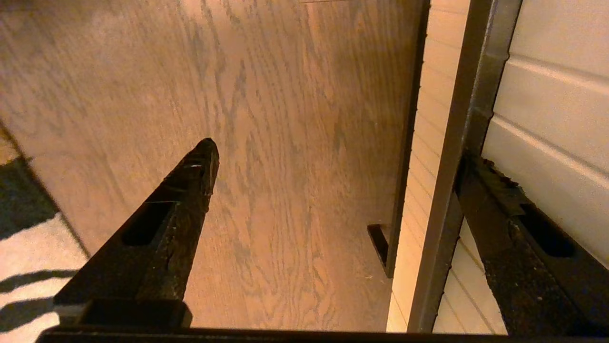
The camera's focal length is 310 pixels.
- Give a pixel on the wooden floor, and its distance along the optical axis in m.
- (286, 119), 0.390m
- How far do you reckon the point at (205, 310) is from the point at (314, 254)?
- 0.234m
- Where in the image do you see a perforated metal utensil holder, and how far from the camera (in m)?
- I'd need a view that shows the perforated metal utensil holder, and this one doesn't.
